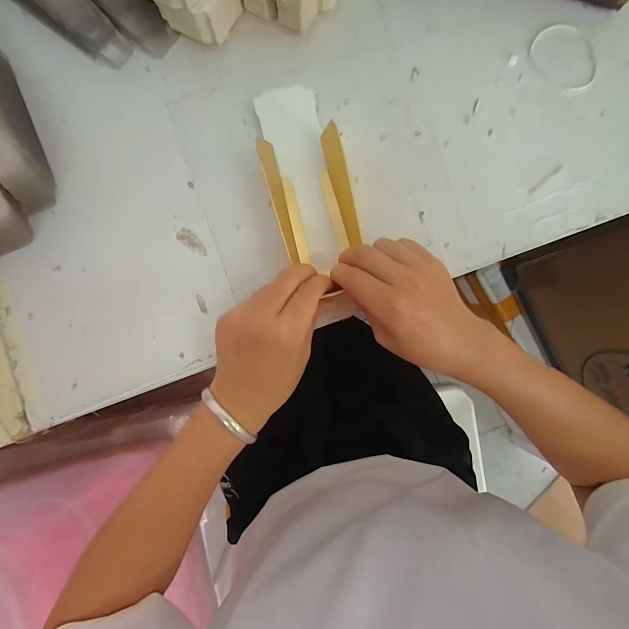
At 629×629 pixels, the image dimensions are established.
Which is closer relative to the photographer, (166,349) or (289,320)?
(289,320)

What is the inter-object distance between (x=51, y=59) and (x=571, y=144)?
469 mm

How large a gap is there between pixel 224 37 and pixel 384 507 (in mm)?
432

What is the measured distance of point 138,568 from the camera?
22.7 cm

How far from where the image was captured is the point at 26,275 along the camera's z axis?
0.882ft

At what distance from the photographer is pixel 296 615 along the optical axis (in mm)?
200

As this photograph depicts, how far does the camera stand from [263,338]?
201mm

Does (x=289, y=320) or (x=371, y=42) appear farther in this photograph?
(x=371, y=42)

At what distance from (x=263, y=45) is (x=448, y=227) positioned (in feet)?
0.754

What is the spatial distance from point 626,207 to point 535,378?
0.176 meters

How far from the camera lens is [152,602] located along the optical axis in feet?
0.757

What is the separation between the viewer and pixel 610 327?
49.4 centimetres

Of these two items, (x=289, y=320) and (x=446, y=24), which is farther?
(x=446, y=24)

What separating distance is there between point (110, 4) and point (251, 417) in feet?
1.123

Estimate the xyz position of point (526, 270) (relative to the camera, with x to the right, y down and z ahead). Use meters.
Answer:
(0.417, -0.086, 0.628)

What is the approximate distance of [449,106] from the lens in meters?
0.285

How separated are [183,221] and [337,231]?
0.134m

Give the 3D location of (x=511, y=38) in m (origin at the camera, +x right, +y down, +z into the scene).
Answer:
(0.178, -0.249, 0.288)

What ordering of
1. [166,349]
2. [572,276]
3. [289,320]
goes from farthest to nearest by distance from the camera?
[572,276] > [166,349] > [289,320]

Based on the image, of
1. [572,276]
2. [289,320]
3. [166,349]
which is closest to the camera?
[289,320]

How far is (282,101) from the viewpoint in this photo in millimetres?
275

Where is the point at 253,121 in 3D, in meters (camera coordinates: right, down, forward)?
(-0.054, -0.170, 0.281)

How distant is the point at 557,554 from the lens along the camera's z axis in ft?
0.708
